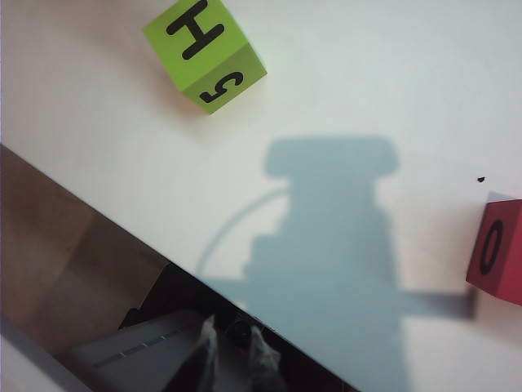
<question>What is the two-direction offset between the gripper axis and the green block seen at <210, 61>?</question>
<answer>Along its own axes, the gripper should go toward the green block seen at <210, 61> by 2.7 cm left and 3.4 cm up.</answer>
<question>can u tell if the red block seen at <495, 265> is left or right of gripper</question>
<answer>To center on the red block seen at <495, 265>, the arm must translate right.</answer>
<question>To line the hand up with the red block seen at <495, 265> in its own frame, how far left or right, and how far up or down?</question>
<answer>Aligning the claw with the red block seen at <495, 265> in the tool frame takes 12.5 cm right and 4.9 cm down.</answer>
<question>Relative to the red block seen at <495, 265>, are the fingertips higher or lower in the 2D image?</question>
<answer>The fingertips are lower in the 2D image.</answer>
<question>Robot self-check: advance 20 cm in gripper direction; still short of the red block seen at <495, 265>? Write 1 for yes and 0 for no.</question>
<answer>0</answer>
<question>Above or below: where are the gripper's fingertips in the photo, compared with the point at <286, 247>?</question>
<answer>The gripper's fingertips appear below the point at <286, 247> in the photo.</answer>
